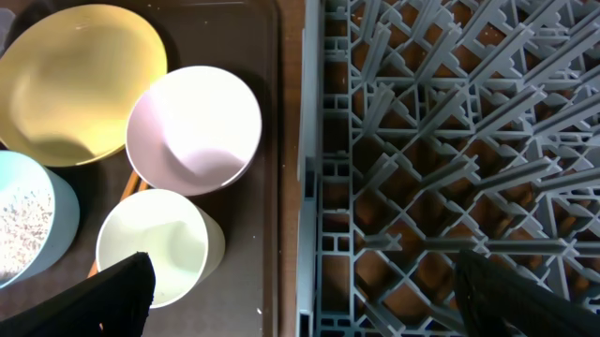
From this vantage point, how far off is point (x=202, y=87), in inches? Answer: 11 inches
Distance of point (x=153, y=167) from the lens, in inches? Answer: 10 inches
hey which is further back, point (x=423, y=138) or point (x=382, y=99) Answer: Point (x=423, y=138)
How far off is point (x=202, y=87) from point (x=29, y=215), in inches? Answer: 8 inches
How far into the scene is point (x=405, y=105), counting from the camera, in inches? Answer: 12 inches
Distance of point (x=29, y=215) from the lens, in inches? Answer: 11 inches
